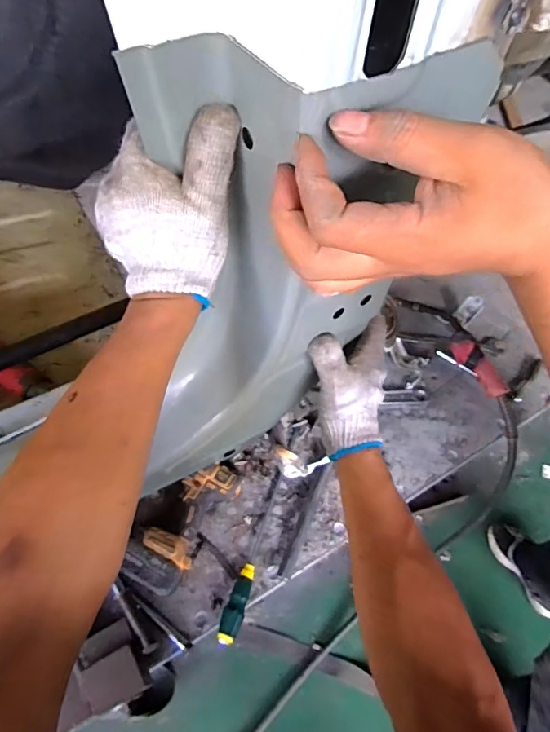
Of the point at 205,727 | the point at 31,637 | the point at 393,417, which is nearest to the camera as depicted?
the point at 31,637

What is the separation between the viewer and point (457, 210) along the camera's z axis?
22.6 cm

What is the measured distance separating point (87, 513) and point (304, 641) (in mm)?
1267

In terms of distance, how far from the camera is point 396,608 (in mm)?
383

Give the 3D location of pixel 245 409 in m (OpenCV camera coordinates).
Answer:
(-0.029, 0.042, 0.466)

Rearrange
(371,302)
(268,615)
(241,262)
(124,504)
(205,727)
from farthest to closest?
(268,615) → (205,727) → (371,302) → (241,262) → (124,504)

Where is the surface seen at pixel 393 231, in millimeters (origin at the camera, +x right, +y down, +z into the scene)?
(57, -65, 231)

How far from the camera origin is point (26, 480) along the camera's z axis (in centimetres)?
26.8

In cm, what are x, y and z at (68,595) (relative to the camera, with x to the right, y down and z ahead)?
(-11.2, 12.5, 26.0)

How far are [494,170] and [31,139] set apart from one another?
0.854m

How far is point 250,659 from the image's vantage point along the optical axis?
1.273m

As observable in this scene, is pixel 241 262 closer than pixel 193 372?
Yes

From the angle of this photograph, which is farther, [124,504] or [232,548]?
[232,548]

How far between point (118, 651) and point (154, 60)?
813mm

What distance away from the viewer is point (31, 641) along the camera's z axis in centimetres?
24.2

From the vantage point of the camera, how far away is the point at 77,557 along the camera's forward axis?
0.876 ft

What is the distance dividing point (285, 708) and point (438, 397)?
88.7 cm

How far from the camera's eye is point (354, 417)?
18.12 inches

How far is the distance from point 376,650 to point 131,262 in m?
0.360

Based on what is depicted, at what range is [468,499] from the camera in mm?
1528

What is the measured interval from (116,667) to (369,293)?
705 millimetres

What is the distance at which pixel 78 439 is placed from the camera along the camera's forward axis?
288 millimetres

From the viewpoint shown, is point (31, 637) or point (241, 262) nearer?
point (31, 637)
